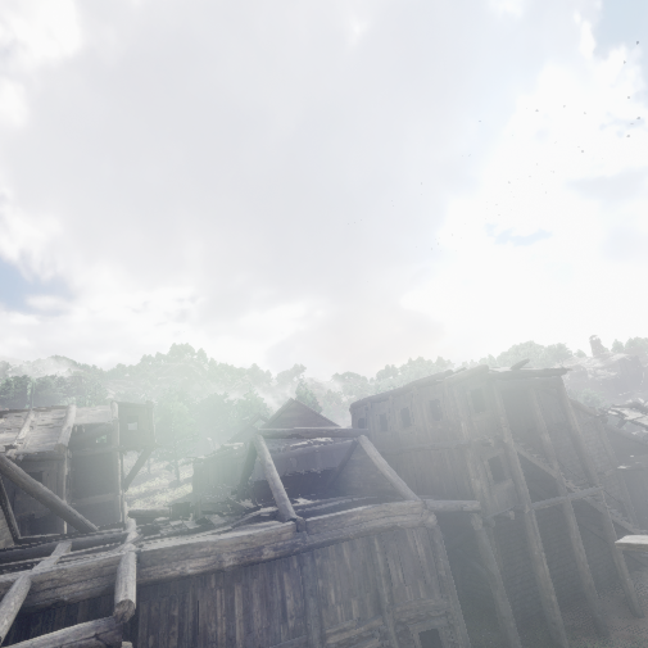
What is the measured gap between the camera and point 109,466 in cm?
2686

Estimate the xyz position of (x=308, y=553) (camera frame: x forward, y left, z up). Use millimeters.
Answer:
(12252, 438, -6993)

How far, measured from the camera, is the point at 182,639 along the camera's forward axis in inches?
413

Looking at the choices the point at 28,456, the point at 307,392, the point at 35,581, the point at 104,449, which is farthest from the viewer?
the point at 307,392

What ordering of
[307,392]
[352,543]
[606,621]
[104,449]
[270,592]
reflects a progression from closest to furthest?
[270,592] < [352,543] < [606,621] < [104,449] < [307,392]

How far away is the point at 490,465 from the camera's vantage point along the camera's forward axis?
1789 cm

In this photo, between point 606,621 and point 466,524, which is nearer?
point 466,524

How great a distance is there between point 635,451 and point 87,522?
95.7 feet

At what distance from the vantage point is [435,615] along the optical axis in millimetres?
12985

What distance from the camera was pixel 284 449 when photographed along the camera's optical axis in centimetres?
2913

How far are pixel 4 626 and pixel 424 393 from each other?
50.5 ft

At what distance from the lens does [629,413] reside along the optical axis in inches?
1034

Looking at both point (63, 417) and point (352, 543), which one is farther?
point (63, 417)

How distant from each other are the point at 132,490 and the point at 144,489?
1.08 meters

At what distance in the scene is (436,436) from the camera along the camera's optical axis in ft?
58.5

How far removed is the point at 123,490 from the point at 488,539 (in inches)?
893

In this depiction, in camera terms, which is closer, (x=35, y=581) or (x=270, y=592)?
(x=35, y=581)

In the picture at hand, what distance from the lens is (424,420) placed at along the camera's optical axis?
61.1 ft

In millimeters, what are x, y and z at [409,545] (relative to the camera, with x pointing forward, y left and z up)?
(13520, -2898, -7501)

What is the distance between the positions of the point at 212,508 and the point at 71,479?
1432 centimetres

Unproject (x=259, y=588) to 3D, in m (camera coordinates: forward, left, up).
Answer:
(11.55, 1.79, -7.57)

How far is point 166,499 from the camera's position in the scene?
38334mm

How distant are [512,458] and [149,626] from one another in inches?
551
